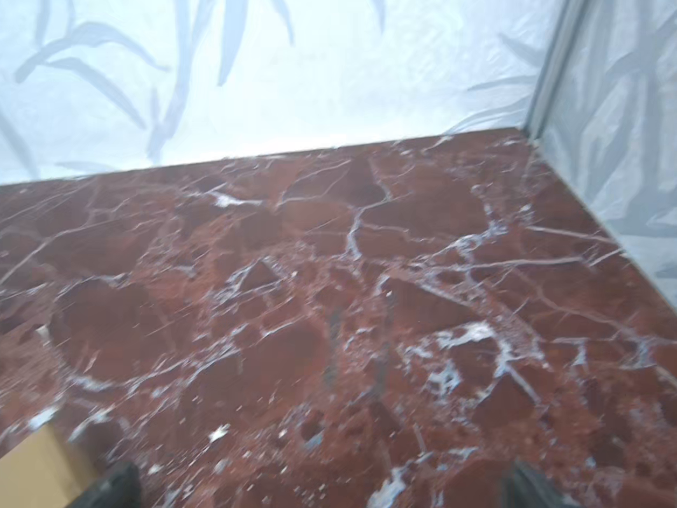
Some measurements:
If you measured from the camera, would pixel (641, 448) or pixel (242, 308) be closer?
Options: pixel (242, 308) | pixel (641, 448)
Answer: pixel (641, 448)
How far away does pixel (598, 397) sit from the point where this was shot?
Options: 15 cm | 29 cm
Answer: 29 cm
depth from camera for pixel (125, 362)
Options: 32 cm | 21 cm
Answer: 32 cm
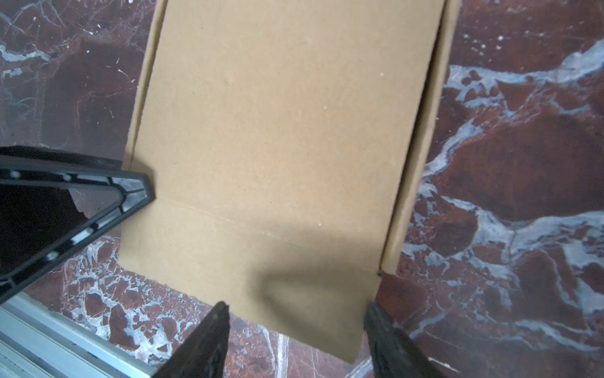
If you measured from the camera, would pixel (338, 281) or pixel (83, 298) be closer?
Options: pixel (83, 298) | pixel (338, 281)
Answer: pixel (338, 281)
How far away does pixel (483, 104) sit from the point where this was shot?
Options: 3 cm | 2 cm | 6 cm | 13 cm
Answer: 13 cm
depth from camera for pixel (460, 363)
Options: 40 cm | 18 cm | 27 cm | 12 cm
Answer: 12 cm
